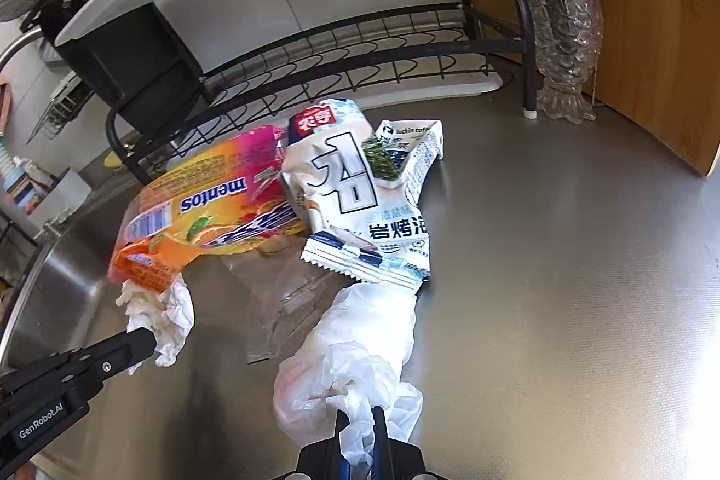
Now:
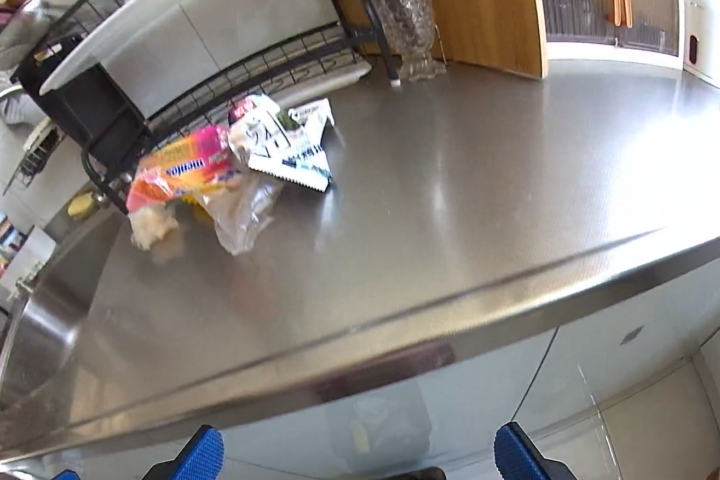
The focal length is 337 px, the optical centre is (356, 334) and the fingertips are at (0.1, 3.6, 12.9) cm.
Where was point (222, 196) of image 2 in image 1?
[255, 262]
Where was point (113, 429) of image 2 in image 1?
out of view
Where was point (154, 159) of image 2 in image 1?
[164, 183]
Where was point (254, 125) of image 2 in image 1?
[326, 153]
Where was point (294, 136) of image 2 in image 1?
[385, 189]
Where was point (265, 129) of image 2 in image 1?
[342, 164]
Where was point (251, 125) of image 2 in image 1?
[321, 152]
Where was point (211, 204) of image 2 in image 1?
[239, 271]
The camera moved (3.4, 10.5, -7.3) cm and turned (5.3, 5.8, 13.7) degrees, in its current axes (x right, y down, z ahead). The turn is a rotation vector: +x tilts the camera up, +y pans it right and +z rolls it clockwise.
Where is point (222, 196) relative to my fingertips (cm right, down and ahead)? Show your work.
Match in image 1: (255, 262)
Lens distortion: too large to triangulate
Estimated depth ≈ 22.3 cm
Right of the camera ≈ -10.0 cm
Down from the camera ≈ -10.4 cm
From the fingertips = (right, down, depth) - fingertips = (-10.0, -10.4, 22.3) - (0.1, 3.6, 12.9) = (-10.1, -14.0, 9.4) cm
Between the fingers? no
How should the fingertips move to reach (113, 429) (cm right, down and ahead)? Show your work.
Match in image 1: out of view, so can't triangulate
Estimated depth ≈ 20.9 cm
Right of the camera ≈ -19.3 cm
Down from the camera ≈ 7.5 cm
From the fingertips = (right, down, depth) - fingertips = (-19.3, 7.5, 20.9) - (0.1, 3.6, 12.9) = (-19.4, 3.9, 8.0) cm
Between the fingers? no
